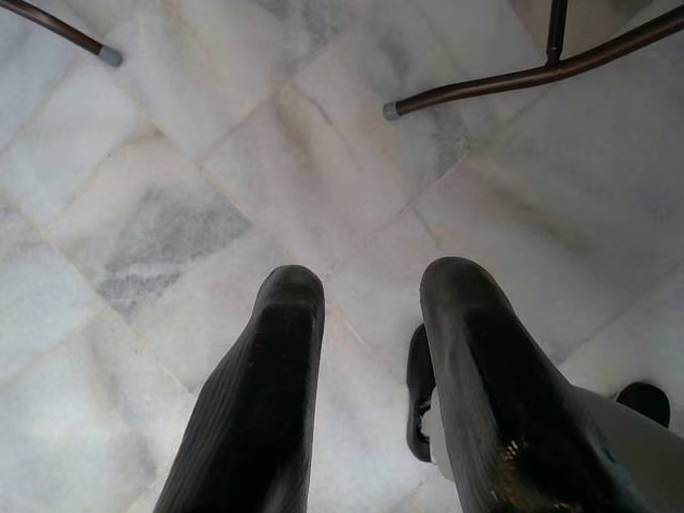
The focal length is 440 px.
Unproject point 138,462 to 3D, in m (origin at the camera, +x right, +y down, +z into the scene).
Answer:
(-0.309, 0.312, 0.655)

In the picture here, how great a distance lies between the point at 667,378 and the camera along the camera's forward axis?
61.7 cm

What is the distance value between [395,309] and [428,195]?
0.177 meters

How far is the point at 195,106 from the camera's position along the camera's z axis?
0.689 meters

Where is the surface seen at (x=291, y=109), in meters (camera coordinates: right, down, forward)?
(-0.082, -0.225, 0.679)

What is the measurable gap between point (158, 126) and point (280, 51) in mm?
225

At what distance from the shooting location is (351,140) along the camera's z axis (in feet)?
2.196

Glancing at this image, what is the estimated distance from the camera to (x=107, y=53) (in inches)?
27.39

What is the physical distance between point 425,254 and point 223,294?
0.308m

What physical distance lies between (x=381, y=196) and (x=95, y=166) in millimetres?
453

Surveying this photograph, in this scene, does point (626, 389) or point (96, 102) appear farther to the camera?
point (96, 102)

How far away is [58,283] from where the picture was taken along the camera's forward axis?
0.681m

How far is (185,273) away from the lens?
66.6 centimetres

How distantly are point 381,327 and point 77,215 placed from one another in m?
0.505

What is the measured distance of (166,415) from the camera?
25.79 inches

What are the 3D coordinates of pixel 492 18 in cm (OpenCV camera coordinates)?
(22.7, -36.3, 66.9)

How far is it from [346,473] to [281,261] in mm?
323

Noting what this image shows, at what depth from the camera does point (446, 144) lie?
25.99 inches

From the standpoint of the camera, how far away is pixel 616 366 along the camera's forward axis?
24.49 inches
